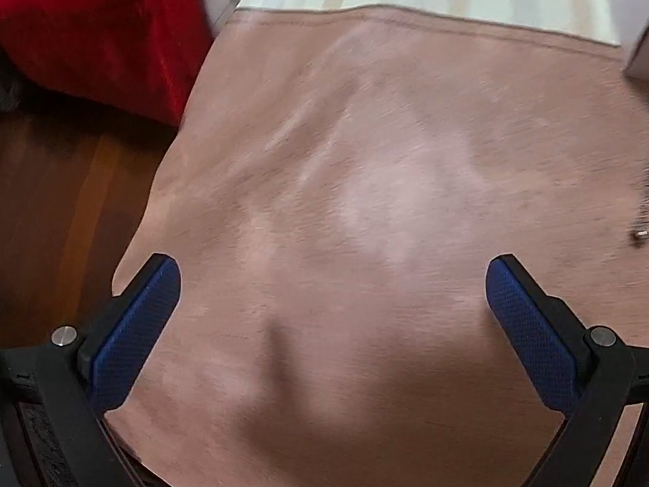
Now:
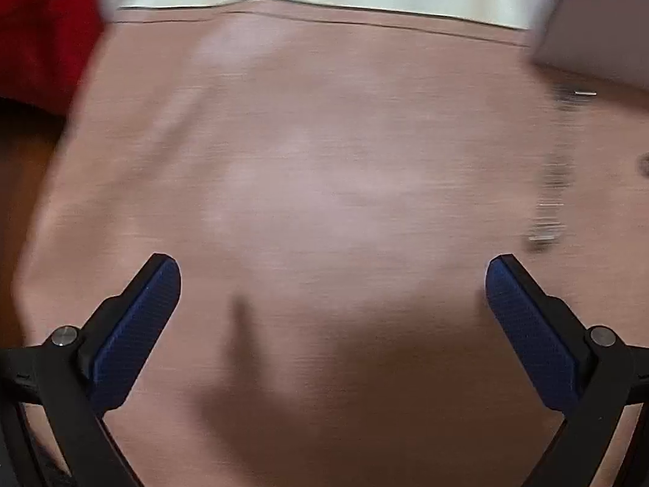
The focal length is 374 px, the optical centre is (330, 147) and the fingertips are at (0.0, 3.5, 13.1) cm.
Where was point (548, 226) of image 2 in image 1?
[645, 224]
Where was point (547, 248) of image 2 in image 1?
[643, 243]
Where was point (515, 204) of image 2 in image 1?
[618, 204]
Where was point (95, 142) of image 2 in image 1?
[211, 138]
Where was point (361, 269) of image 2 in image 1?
[477, 263]
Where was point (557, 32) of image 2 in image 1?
[648, 49]
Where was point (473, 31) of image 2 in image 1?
[578, 46]
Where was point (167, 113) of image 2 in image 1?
[292, 112]
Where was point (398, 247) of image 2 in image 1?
[519, 242]
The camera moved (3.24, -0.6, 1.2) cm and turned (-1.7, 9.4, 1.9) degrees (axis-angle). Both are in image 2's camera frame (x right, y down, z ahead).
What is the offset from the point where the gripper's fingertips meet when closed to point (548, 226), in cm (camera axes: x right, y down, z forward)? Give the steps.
Match in image 1: (645, 224)
Lens distortion: too large to triangulate
Depth by eye ≈ 13.9 cm
Right of the camera ≈ 9.4 cm
Down from the camera ≈ 3.4 cm
Offset = (right, down, depth) − fingertips = (9.4, 3.4, 13.9) − (0.0, 3.5, 13.1) = (9.4, -0.1, 0.8) cm
Between the fingers? no
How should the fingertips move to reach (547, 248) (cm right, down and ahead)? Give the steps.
Match in image 1: (643, 243)
Lens distortion: too large to triangulate
Depth by eye ≈ 13.6 cm
Right of the camera ≈ 9.2 cm
Down from the camera ≈ 4.3 cm
Offset = (right, down, depth) − fingertips = (9.2, 4.3, 13.6) − (0.0, 3.5, 13.1) = (9.2, 0.8, 0.5) cm
Between the fingers? no
